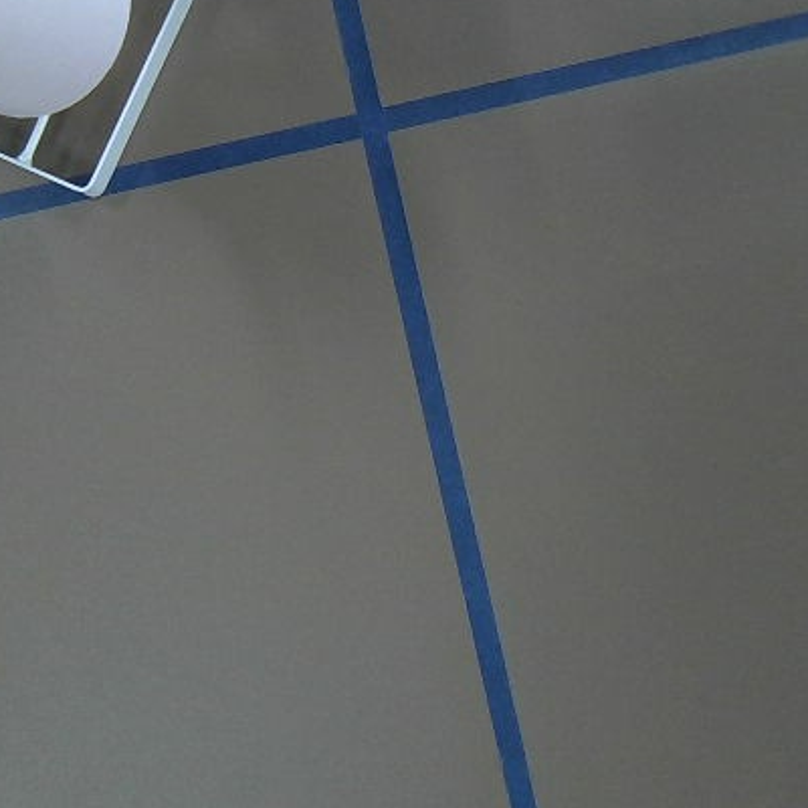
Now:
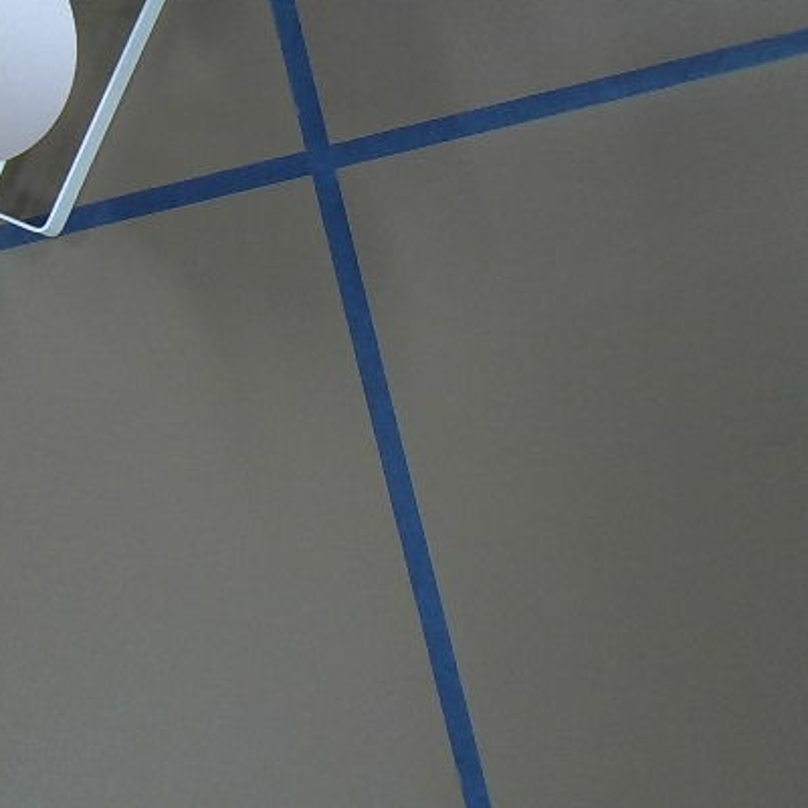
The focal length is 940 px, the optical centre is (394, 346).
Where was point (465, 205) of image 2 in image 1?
[520, 173]
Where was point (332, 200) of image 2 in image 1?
[382, 166]
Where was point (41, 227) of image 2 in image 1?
[83, 186]
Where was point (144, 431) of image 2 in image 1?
[185, 399]
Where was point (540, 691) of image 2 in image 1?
[584, 674]
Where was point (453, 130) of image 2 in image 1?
[509, 95]
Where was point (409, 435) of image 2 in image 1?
[456, 409]
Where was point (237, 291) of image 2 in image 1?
[283, 258]
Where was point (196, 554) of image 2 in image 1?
[236, 526]
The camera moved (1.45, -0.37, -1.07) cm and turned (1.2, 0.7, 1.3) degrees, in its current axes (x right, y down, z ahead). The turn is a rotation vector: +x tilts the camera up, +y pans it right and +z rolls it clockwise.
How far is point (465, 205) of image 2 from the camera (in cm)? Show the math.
Same point in image 1: (520, 173)
Lens distortion: small
With the camera's turn undone = (520, 173) rotated by (-1.2, -0.7, -1.3) degrees = (504, 191)
Disparity in x = 504 - 465 = 39 px
Pixels from centre = 504 - 394 = 110 px
Depth = (focal length × move right - pixels from centre × move ahead) / disparity = (940 × 1.45 - 110 × (-1.07)) / 39 = (1363 - (-117.7)) / 39 = 1480.7 / 39 = 38.0 cm
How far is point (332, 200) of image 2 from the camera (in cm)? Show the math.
Same point in image 1: (382, 166)
Lens distortion: small
With the camera's turn undone = (382, 166) rotated by (-1.2, -0.7, -1.3) degrees = (367, 187)
Disparity in x = 367 - 332 = 35 px
Pixels from centre = 367 - 394 = -27 px
Depth = (focal length × move right - pixels from centre × move ahead) / disparity = (940 × 1.45 - (-27) × (-1.07)) / 35 = (1363 - 28.89) / 35 = 1334.11 / 35 = 38.1 cm
